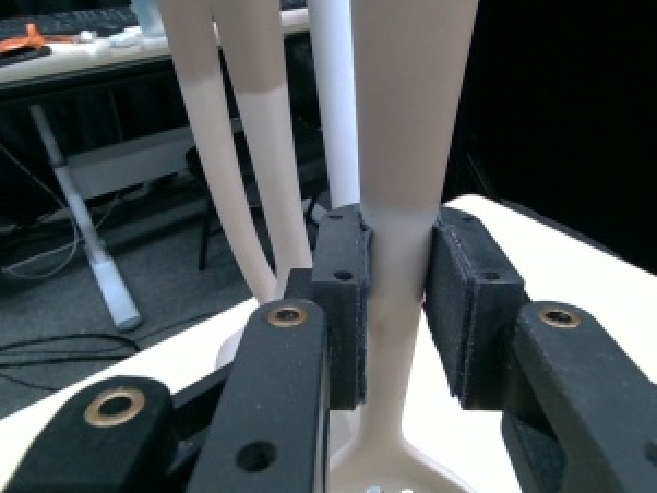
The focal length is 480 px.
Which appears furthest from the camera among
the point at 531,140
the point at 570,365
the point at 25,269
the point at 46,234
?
the point at 46,234

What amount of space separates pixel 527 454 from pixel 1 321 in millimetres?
1770

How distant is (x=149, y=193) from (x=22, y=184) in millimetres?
449

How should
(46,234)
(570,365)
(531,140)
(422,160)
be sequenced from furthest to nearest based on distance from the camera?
(46,234) → (531,140) → (422,160) → (570,365)

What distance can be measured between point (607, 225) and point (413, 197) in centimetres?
141.2

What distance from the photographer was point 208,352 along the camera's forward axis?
46.4 centimetres

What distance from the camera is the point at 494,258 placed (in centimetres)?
8.5

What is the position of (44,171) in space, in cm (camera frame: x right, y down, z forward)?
(-98.9, -26.4, 173.1)

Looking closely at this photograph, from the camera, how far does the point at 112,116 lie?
1673 mm

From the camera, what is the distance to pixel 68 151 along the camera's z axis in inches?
59.94

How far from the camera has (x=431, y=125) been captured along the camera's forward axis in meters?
0.081

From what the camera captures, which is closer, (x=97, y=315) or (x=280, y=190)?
(x=280, y=190)

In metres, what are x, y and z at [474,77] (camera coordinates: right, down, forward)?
(0.440, -0.507, 1.389)

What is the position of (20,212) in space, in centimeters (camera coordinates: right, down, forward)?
(-114.9, -12.7, 186.0)

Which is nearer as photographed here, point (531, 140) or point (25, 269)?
point (531, 140)

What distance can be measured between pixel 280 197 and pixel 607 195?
4.390 ft

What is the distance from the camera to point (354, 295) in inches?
3.10

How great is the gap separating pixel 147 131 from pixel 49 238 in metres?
0.579

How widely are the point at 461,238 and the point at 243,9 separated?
8.1cm

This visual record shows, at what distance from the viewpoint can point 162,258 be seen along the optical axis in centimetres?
171.7

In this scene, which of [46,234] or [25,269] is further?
[46,234]

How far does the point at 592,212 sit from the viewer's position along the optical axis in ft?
4.270

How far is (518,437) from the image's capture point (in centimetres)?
7.4
